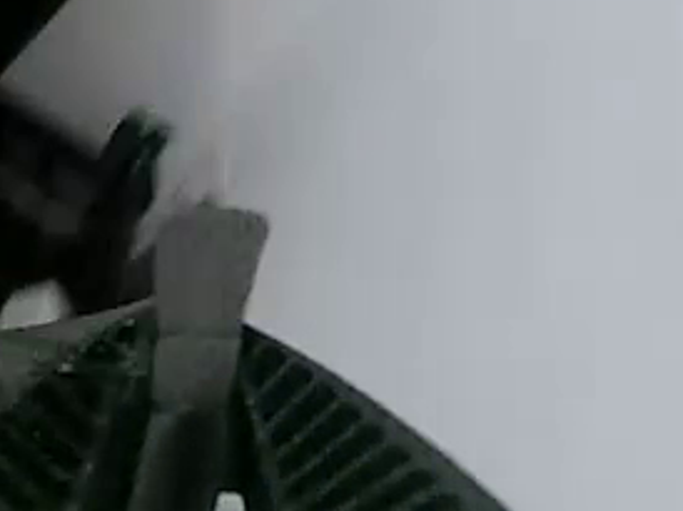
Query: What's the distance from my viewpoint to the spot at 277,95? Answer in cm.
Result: 127.3 centimetres
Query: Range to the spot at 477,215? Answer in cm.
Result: 89.4 centimetres
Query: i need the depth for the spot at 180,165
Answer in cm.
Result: 144.3 centimetres
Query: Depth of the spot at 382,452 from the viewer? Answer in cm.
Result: 10.5 centimetres
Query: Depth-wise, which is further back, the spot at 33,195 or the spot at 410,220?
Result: the spot at 33,195
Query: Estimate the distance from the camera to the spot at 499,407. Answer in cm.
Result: 80.5 centimetres
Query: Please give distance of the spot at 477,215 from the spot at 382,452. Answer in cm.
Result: 79.7 centimetres
